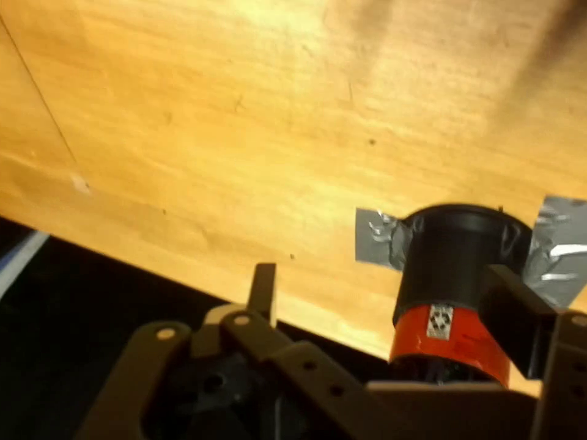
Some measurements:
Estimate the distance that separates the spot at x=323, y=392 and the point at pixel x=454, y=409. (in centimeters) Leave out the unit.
3
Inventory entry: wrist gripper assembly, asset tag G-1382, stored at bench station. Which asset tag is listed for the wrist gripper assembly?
G-1382
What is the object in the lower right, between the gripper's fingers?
It is a black cylindrical container or holder with an orange-red band around its lower part.
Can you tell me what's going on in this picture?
A robot gripper is reaching over a light wooden surface toward a black and orange-red cylindrical object held down with silver tape.
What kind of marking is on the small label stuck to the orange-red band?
A black-and-white pattern of dark spots
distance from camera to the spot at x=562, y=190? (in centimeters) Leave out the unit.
27
